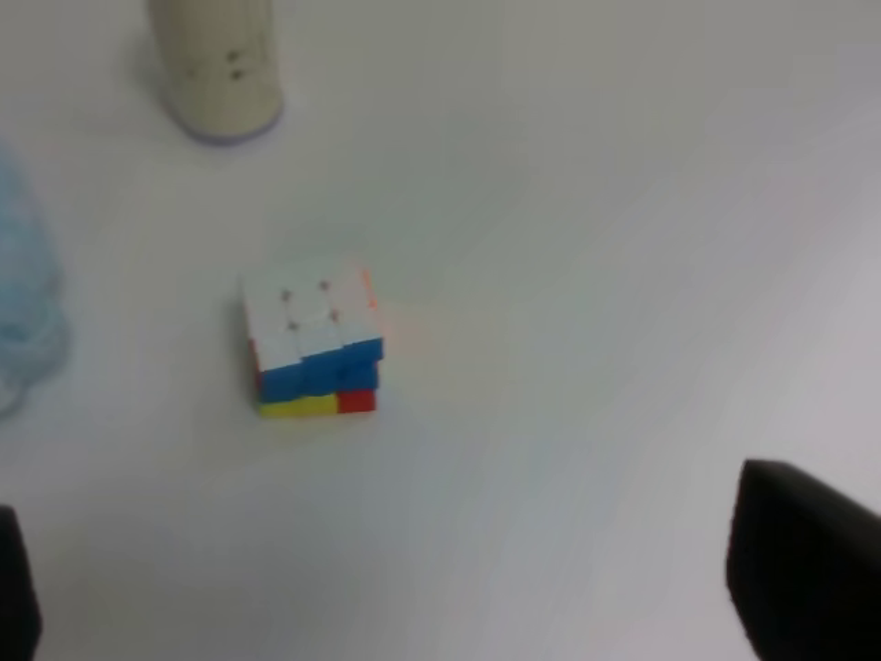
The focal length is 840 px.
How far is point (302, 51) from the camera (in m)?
0.600
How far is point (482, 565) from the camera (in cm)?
39.5
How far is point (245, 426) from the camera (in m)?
0.433
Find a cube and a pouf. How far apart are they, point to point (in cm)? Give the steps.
Cube: pixel (314, 338), depth ~ 40.7 cm
Pouf: pixel (25, 295), depth ~ 43.5 cm
Gap in the image plane ~ 15.3 cm
Depth gap = 43.5 - 40.7 = 2.8 cm
Total distance = sqrt(gap in the image plane**2 + depth gap**2) = sqrt(15.3**2 + 2.8**2) = 15.6 cm
